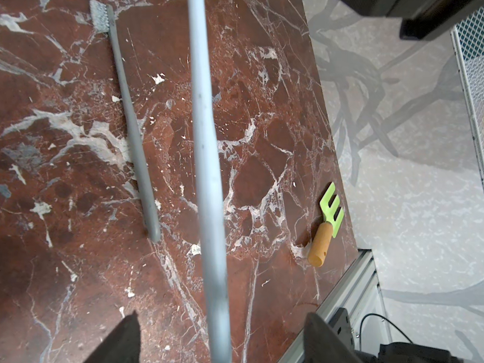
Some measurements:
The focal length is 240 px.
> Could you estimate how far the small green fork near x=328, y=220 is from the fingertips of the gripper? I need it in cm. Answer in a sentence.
The straight-line distance between the gripper tips and the small green fork near x=328, y=220 is 37.9 cm.
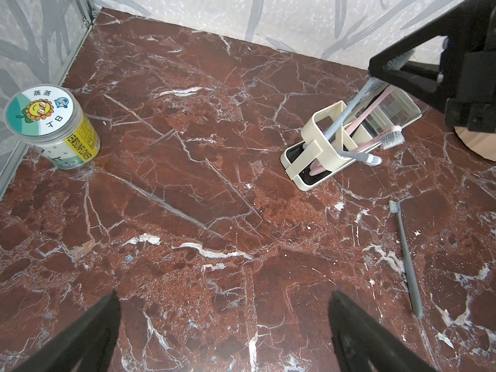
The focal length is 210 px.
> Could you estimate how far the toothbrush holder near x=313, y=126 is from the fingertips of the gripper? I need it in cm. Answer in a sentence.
The straight-line distance between the gripper tips and the toothbrush holder near x=313, y=126 is 27.6 cm.
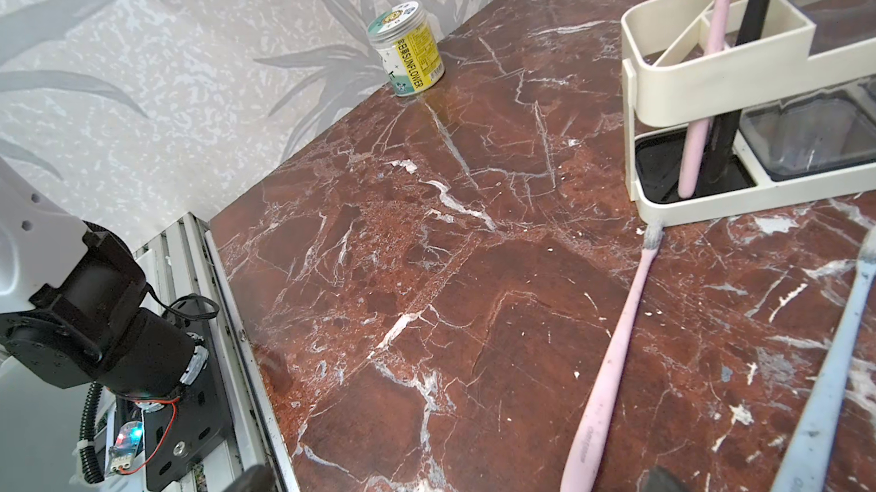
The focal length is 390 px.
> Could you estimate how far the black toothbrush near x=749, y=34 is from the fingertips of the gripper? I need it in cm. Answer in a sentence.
The straight-line distance between the gripper tips and the black toothbrush near x=749, y=34 is 25.5 cm.
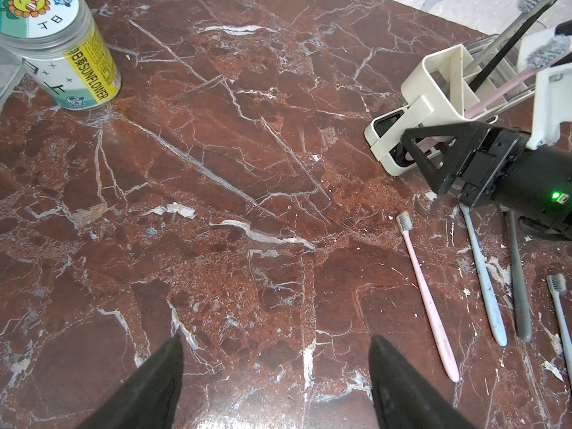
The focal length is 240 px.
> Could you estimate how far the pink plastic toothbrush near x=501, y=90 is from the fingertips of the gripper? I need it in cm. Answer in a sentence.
The straight-line distance between the gripper tips and the pink plastic toothbrush near x=501, y=90 is 30.8 cm.
